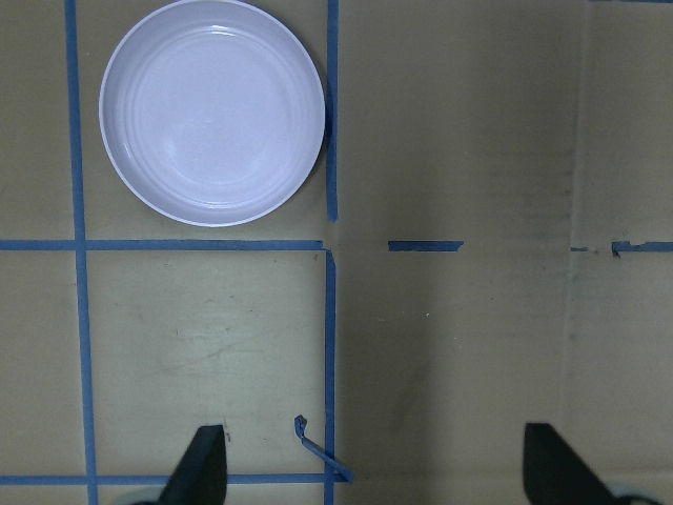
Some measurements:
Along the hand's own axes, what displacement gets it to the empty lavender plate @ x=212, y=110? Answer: 0.131 m to the left, 0.160 m up, 0.313 m forward
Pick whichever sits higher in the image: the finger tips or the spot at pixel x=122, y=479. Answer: the finger tips
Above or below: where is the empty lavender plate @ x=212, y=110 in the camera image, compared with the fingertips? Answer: above
